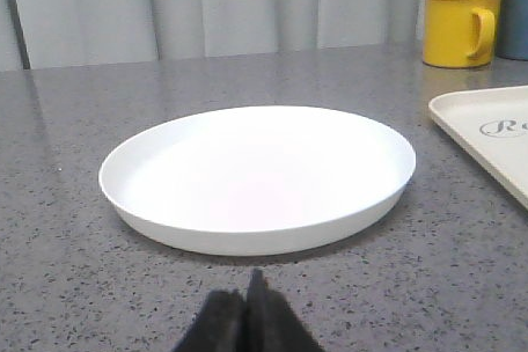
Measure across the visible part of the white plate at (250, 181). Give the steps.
Actual span ~ 16.9 cm
Opposite edges: (101, 187), (411, 174)
Apparent span = sqrt((411 - 101)**2 + (187 - 174)**2) = 310 px
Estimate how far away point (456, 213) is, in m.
0.30
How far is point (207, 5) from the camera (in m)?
0.66
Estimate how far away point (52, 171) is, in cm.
39.2
